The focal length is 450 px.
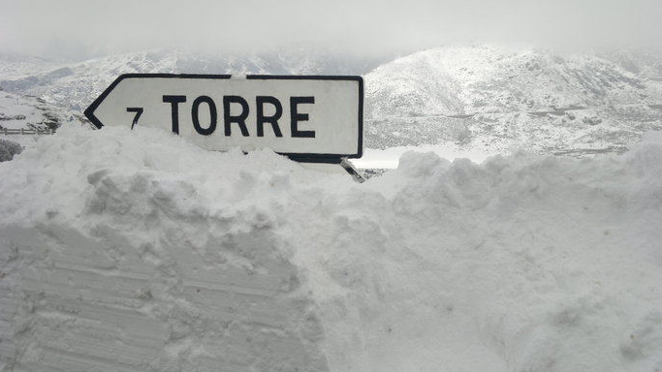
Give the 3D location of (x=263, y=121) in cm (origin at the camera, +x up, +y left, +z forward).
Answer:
(55, 58, 384)

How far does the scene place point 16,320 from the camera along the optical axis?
126 inches

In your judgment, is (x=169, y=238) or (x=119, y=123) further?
(x=119, y=123)

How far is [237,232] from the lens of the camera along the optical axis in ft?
9.03

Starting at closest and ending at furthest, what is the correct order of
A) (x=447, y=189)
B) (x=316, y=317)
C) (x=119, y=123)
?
(x=316, y=317), (x=447, y=189), (x=119, y=123)

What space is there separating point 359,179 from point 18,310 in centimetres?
267

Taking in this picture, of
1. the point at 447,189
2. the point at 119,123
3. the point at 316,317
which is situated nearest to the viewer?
the point at 316,317

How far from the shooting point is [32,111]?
7.66m

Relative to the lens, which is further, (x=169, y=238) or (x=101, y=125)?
(x=101, y=125)

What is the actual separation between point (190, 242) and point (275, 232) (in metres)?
0.56

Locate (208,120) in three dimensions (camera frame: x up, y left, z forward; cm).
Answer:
(58, 109, 399)

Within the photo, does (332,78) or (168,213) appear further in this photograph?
(332,78)

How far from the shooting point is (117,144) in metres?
3.59

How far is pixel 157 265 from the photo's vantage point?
9.46 feet

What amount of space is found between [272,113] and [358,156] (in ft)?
2.68

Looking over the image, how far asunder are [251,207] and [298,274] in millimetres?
521

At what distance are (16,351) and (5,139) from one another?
5487 mm

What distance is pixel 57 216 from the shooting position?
307cm

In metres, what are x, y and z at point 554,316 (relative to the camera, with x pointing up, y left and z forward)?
(-0.74, -1.27, 2.52)

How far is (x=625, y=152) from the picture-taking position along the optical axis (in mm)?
3169

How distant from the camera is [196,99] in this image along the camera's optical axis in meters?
3.96

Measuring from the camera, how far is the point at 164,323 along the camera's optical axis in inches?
113

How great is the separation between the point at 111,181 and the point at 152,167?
0.53 m
